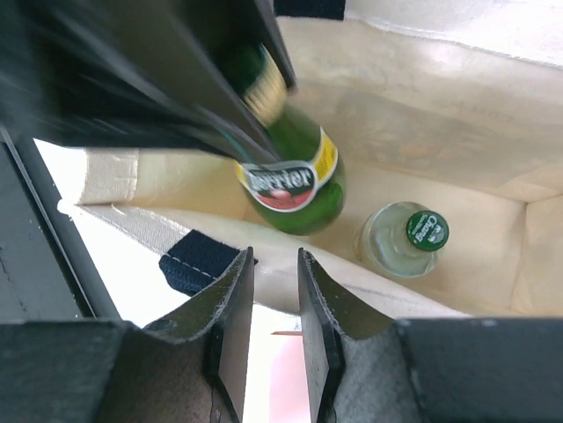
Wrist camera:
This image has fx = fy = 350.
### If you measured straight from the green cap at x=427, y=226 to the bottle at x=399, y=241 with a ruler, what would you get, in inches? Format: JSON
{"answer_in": 1.0}

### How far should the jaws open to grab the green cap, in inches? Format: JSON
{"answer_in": 1.0}

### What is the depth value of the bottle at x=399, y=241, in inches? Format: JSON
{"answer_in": 9.5}

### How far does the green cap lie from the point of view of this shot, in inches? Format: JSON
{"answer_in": 8.8}

